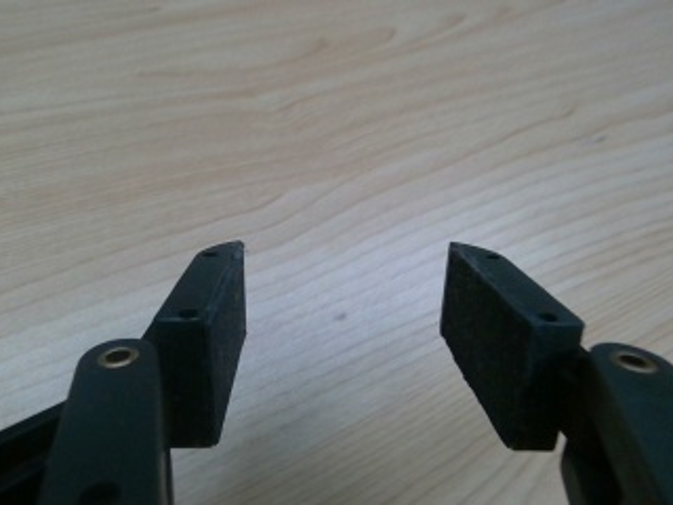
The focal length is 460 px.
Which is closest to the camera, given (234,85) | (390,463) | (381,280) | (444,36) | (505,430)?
(505,430)

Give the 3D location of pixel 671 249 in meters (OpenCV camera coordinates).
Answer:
(0.131, -0.001, 0.188)

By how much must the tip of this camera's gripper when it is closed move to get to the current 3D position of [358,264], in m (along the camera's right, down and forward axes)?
(0.006, -0.002, 0.051)

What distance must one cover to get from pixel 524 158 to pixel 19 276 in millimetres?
206

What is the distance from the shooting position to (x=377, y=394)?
0.138m

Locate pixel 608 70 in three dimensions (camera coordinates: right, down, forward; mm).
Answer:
(148, -100, 260)

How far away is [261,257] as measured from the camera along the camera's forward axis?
16.0cm

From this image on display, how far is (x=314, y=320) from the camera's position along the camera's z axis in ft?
0.489

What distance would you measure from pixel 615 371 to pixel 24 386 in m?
0.142

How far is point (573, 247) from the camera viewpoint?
0.182 metres

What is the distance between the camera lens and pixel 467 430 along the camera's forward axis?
0.136m

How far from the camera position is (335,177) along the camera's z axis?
7.35 inches

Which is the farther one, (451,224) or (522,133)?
(522,133)

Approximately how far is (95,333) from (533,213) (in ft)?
0.550

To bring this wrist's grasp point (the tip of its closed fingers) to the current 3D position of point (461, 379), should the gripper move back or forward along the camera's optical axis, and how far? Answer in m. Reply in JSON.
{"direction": "forward", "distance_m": 0.031}

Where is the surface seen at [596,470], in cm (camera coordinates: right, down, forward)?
(3.5, 2.9, 6.4)

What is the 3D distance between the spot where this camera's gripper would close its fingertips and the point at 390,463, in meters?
0.056

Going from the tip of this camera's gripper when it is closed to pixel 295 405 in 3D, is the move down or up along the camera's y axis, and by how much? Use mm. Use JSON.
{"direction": "down", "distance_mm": 38}

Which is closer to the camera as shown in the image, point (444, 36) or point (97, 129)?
point (97, 129)

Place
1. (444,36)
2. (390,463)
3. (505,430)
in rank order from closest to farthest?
(505,430) → (390,463) → (444,36)

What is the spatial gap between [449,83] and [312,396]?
17.5 cm

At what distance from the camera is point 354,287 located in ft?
0.519

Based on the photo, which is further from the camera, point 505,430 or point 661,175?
point 661,175

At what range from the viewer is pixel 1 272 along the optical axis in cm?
14.1

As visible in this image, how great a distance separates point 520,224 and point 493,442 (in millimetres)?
88

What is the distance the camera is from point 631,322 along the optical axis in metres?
0.166

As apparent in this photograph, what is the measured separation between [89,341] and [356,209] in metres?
0.105
